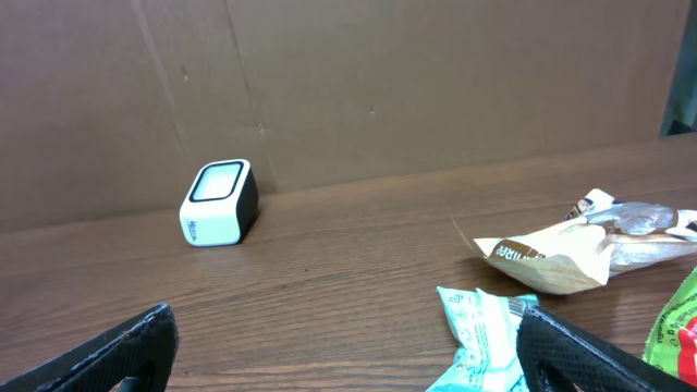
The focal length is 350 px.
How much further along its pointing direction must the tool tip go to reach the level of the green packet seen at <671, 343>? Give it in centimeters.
8.2

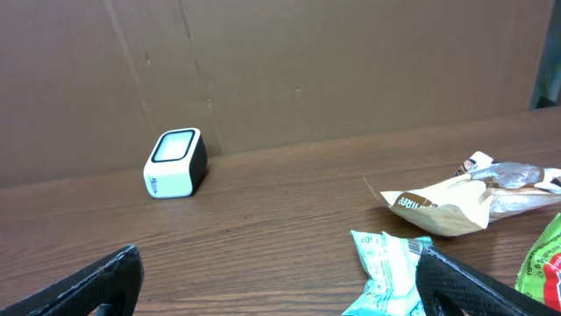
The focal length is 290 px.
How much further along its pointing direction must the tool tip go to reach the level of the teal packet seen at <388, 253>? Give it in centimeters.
14.0

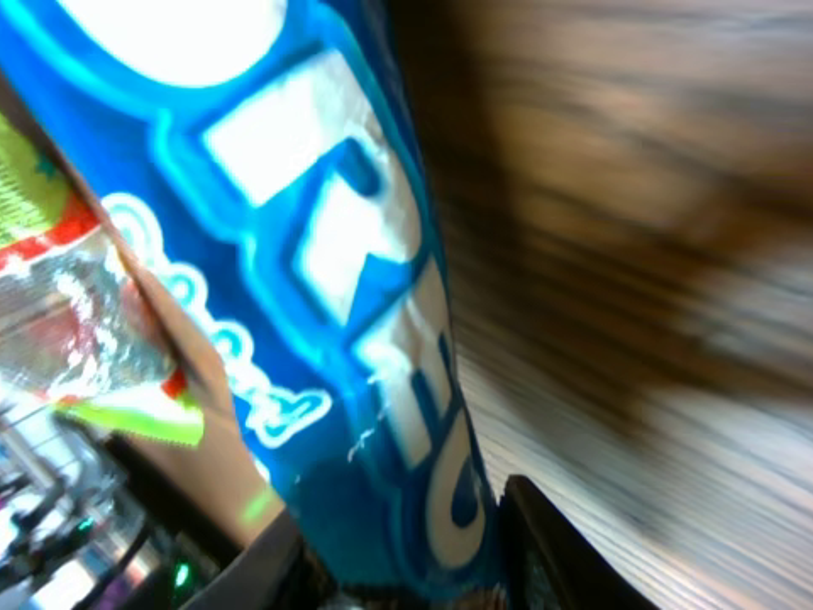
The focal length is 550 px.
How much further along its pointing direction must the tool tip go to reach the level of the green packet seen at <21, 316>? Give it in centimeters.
11.2

